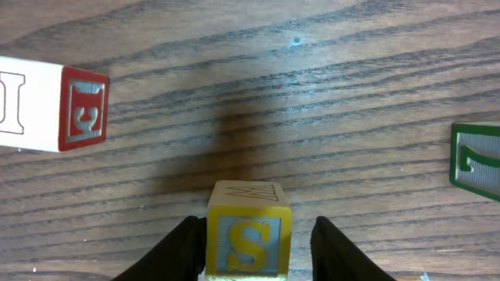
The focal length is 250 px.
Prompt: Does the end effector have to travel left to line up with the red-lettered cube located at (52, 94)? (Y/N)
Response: Y.

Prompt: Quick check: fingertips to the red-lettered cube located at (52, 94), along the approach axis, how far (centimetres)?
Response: ~1.0 cm.

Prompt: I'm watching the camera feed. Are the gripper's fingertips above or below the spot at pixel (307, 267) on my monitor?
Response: Above.

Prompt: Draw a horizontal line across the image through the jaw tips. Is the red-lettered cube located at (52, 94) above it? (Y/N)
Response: Y.

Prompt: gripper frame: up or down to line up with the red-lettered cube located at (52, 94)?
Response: Up.

